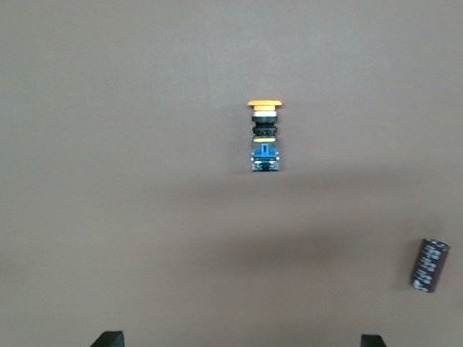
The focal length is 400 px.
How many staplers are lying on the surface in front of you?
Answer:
There are no staplers on the surface.
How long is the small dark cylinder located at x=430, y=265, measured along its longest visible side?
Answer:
6.6 cm
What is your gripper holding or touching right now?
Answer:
My gripper isn't holding or touching any object.
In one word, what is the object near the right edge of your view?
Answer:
Capacitor
